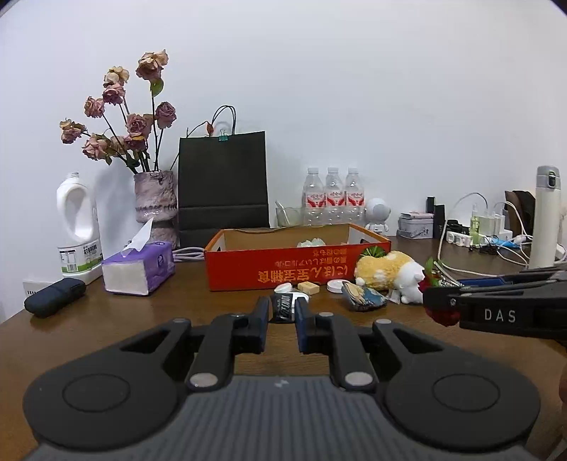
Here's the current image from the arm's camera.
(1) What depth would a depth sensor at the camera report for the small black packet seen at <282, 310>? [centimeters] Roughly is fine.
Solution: 14cm
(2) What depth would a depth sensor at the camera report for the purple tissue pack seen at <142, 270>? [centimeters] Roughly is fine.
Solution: 41cm
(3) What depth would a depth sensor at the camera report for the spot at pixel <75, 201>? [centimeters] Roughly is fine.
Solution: 45cm
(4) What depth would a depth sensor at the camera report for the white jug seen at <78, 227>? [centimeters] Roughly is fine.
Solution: 46cm
